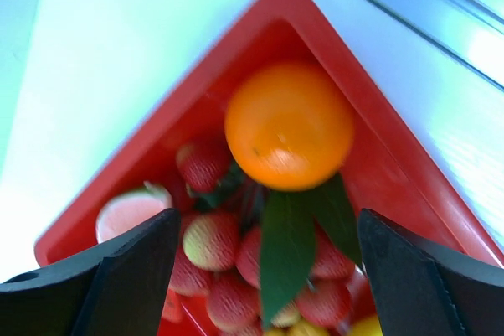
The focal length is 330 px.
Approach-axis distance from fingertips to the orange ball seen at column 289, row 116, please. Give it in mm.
51 mm
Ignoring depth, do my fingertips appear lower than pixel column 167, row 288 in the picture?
no
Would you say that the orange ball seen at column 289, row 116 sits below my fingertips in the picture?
no
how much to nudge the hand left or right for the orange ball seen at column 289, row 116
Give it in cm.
1.1 cm right
